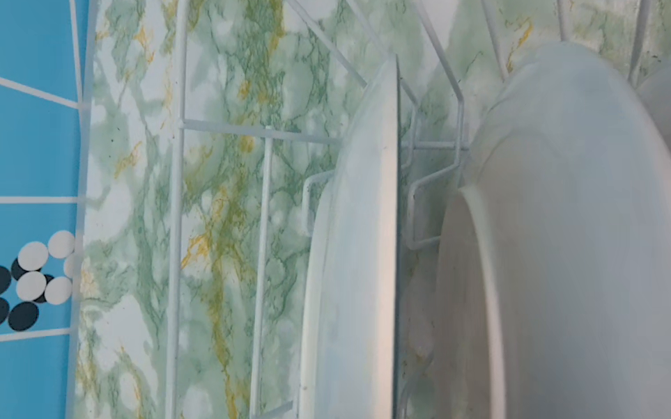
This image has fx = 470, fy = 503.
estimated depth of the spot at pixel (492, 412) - 0.113 m
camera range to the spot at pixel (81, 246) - 0.431 m
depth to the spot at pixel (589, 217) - 0.095 m
